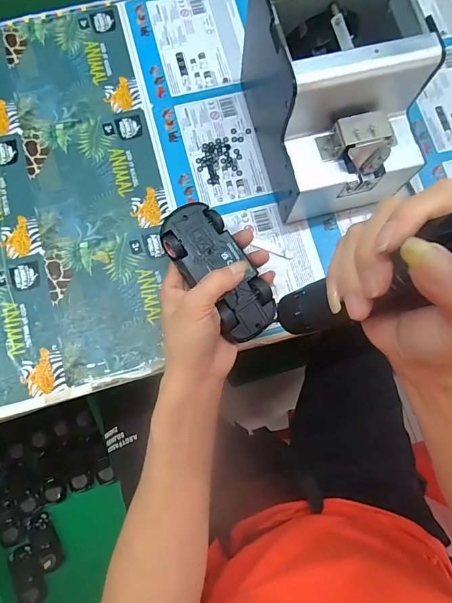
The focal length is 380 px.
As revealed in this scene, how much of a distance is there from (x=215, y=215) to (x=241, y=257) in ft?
0.152

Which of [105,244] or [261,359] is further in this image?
[261,359]

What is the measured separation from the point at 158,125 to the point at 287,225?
0.190 metres

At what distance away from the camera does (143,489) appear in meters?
0.342

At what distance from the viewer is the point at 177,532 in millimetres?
334

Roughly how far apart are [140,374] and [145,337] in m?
0.038

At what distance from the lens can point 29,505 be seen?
1.020 metres

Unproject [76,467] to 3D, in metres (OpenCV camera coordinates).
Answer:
(-0.404, 0.446, 1.043)

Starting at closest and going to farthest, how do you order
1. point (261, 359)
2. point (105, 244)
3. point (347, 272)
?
point (347, 272), point (105, 244), point (261, 359)

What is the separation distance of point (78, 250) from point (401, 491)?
1.591ft

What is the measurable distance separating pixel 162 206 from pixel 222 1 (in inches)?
11.10

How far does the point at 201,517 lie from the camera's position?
0.349 m

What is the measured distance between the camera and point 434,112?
0.456m

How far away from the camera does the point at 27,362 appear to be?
0.383 meters

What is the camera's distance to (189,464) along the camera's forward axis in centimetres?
34.0

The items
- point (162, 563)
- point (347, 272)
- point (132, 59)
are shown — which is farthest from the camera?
point (132, 59)

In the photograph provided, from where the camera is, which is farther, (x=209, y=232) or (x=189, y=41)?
(x=189, y=41)

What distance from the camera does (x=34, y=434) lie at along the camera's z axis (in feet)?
3.445

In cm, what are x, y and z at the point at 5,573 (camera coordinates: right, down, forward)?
(-55.5, 68.3, 98.0)

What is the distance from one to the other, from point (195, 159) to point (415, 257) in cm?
32.8

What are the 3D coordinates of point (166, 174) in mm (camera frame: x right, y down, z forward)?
(-67, -143, 426)

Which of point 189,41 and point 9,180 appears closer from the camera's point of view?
point 9,180

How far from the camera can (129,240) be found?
40.9 cm
